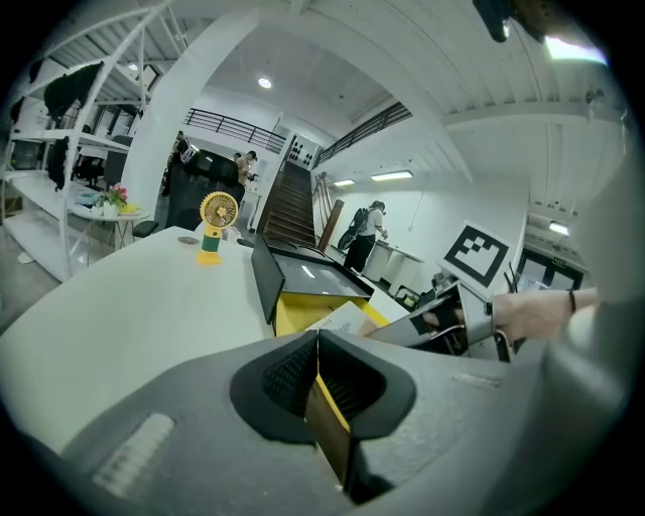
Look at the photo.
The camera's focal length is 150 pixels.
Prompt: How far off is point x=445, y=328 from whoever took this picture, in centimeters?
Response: 11.7 cm.

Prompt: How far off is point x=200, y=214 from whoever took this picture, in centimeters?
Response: 84.6 cm.

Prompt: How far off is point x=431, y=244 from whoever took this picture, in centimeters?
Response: 242.2 cm.

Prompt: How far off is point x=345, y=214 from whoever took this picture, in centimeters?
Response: 520.4 cm.

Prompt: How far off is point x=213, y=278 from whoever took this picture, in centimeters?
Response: 25.8 cm.

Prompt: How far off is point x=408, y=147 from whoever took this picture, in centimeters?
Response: 220.5 cm.

